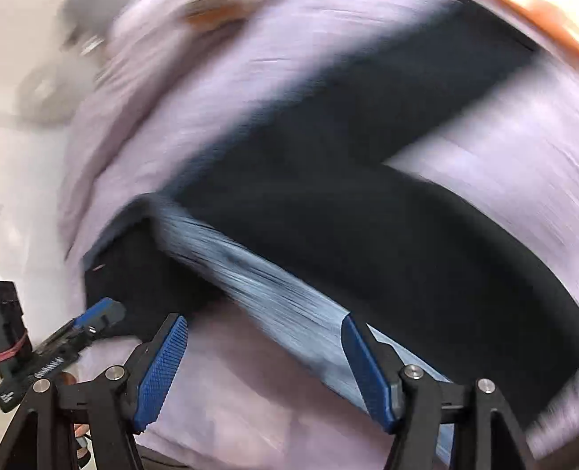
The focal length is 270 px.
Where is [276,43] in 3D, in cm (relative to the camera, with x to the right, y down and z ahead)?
(-1.0, -22.2, 25.9)

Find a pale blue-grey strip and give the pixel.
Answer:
(270, 296)

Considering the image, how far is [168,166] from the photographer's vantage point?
0.331 metres

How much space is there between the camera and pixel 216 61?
12.07 inches

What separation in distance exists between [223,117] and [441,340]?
0.303 meters

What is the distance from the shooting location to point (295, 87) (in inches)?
9.70

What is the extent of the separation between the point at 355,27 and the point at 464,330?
0.935 ft

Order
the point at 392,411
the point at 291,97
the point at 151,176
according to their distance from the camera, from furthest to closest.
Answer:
1. the point at 151,176
2. the point at 291,97
3. the point at 392,411

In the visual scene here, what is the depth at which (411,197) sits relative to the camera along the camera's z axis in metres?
0.187

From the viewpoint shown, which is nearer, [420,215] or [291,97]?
[420,215]

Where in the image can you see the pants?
(359, 193)

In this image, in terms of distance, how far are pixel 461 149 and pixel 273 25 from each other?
255 millimetres

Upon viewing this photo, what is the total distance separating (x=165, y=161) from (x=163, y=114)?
0.290ft

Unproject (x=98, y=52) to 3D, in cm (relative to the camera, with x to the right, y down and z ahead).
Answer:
(-105.3, -108.4, 101.3)

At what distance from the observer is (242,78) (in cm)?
28.3

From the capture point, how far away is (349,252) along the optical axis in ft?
0.630

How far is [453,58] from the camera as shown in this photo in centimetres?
17.7

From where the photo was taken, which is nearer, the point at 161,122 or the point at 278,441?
the point at 278,441
